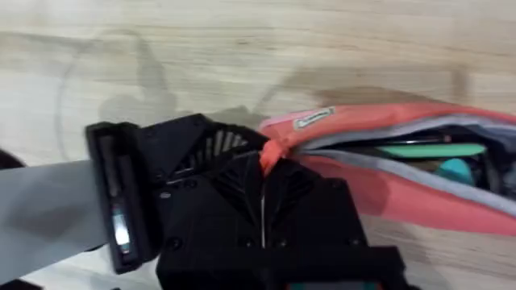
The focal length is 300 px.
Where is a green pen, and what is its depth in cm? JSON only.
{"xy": [431, 149], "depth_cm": 23.4}
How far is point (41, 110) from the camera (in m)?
0.354
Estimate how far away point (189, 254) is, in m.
0.101
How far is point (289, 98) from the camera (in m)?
0.295
